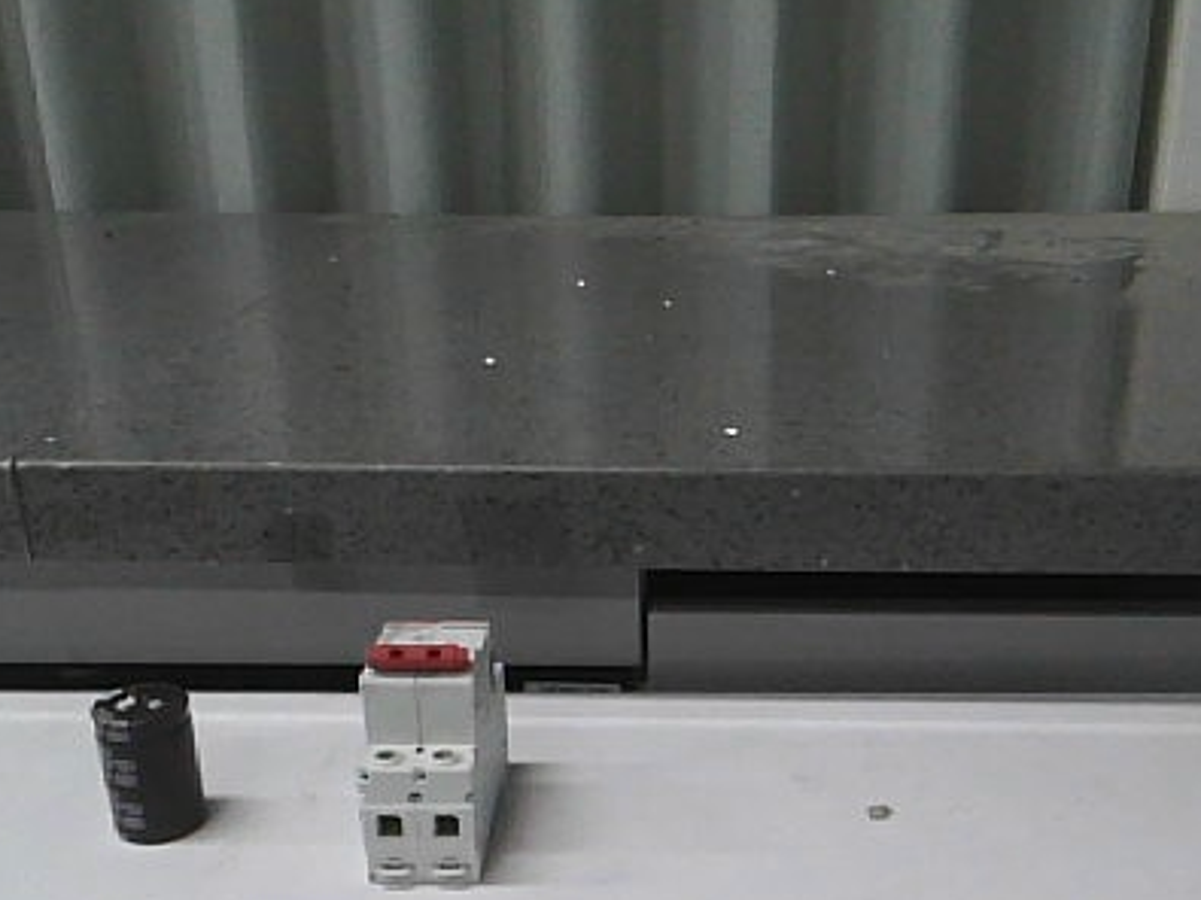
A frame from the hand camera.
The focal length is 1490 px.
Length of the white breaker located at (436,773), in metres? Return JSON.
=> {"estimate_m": 0.083}
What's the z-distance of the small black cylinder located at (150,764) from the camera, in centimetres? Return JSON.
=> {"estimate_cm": 48.2}
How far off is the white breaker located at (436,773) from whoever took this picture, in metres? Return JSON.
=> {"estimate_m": 0.452}
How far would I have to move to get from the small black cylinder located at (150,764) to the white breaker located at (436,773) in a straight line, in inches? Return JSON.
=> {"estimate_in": 4.0}
